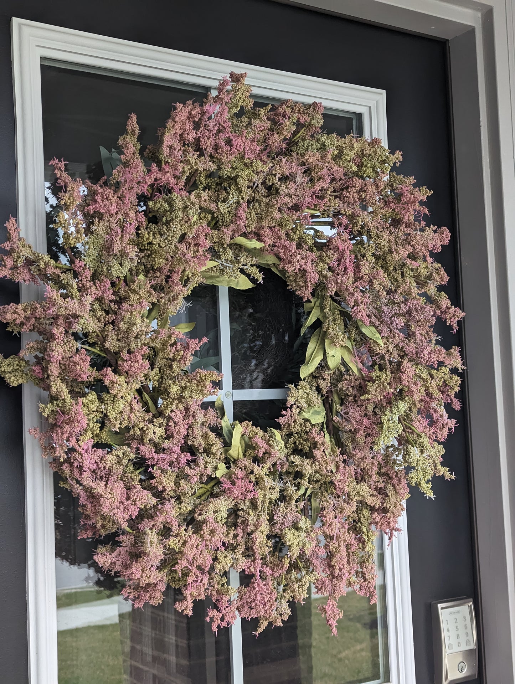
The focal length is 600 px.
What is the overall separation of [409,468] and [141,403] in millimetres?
689

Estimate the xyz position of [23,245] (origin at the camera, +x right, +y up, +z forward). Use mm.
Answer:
(-371, 154, 954)

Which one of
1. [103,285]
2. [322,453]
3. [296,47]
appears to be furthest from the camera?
[296,47]

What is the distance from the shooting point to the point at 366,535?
1188 millimetres

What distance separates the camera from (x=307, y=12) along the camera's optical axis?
138cm

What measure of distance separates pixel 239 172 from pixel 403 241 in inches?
14.8

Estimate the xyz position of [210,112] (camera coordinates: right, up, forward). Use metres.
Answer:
(-0.08, 0.41, 1.07)

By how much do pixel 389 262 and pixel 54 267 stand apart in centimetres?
65

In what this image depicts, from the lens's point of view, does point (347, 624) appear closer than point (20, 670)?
No

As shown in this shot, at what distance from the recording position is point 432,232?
1252 mm

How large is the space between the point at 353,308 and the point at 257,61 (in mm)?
592

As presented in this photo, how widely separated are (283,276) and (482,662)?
104cm

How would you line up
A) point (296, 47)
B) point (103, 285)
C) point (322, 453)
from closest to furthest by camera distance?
point (103, 285) → point (322, 453) → point (296, 47)

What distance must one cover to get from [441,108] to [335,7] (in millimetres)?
376

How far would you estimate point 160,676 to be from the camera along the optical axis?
1146 mm

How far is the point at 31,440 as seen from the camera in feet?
3.45

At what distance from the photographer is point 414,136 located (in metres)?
1.50

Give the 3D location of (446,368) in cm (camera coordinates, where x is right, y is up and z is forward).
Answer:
(39, -6, 125)

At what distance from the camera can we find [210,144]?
1074 millimetres

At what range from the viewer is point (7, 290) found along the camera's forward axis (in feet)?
3.46

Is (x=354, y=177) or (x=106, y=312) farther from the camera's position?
(x=354, y=177)

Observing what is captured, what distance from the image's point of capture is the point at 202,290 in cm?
122

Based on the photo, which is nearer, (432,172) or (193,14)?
(193,14)
